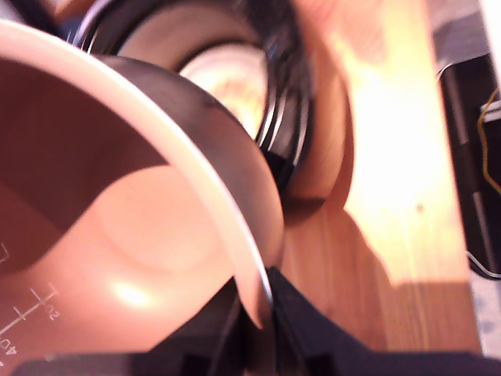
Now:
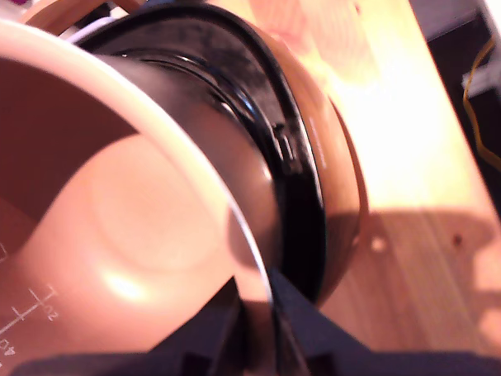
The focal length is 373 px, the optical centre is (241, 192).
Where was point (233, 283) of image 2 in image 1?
on the gripper
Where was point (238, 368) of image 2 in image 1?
on the gripper
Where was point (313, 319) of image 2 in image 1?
on the gripper
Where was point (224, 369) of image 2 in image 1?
on the gripper
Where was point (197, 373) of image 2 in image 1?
on the gripper
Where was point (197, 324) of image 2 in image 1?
on the gripper
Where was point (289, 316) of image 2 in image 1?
on the gripper
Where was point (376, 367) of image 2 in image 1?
on the gripper
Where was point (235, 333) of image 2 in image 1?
on the gripper
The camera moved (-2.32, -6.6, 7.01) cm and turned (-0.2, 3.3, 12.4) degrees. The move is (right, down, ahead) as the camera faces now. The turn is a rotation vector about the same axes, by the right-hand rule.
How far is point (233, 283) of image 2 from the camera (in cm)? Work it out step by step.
Match in image 1: it moves with the camera, so can't triangulate
Depth ≈ 11.5 cm
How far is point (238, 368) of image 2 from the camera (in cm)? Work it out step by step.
Match in image 1: it moves with the camera, so can't triangulate
Depth ≈ 10.3 cm
